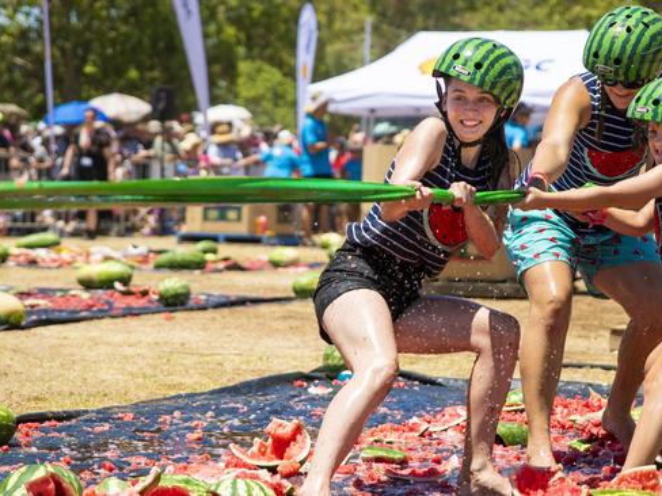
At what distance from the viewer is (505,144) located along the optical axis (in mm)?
5468

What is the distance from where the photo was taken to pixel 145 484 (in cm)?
444

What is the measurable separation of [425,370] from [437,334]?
3996mm

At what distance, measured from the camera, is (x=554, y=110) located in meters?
5.90

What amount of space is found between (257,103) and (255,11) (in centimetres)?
917

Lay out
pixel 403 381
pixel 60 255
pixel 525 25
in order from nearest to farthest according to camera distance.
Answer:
1. pixel 403 381
2. pixel 60 255
3. pixel 525 25

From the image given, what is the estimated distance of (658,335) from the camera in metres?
6.04

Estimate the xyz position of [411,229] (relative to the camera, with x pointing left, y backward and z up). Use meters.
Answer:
(-0.31, -5.21, 0.07)

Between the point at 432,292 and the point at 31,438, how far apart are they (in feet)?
27.4

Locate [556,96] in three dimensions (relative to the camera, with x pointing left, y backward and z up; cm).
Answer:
(-100, -597, 67)

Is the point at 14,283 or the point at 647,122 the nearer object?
the point at 647,122

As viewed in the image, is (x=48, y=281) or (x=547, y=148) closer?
(x=547, y=148)

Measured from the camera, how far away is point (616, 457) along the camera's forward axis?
603 centimetres

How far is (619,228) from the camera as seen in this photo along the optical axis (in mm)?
5743

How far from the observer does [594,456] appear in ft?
20.0

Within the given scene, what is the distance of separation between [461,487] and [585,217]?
137 cm

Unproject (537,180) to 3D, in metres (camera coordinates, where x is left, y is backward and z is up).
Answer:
(-0.83, -5.42, 0.27)

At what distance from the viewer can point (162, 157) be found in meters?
26.4

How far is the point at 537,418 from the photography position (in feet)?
18.6

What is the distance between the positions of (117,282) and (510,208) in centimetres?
909

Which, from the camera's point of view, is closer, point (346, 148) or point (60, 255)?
point (60, 255)

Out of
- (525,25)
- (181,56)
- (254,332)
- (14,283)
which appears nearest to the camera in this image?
(254,332)

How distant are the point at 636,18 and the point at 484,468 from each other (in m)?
2.12
